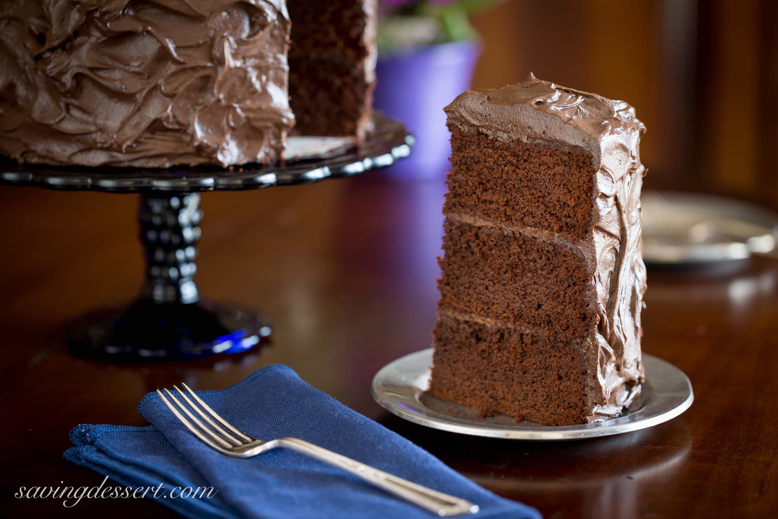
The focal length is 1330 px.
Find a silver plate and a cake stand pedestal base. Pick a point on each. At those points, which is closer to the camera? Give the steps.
Silver plate: at (463, 418), depth ≈ 63.5 cm
Cake stand pedestal base: at (168, 297), depth ≈ 77.9 cm
Depths: 63.5 < 77.9
Closer to the camera: silver plate
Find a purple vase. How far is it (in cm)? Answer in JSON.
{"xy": [425, 100], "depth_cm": 119.1}
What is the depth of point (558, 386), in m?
0.62
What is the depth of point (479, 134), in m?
0.64
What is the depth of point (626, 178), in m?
0.61
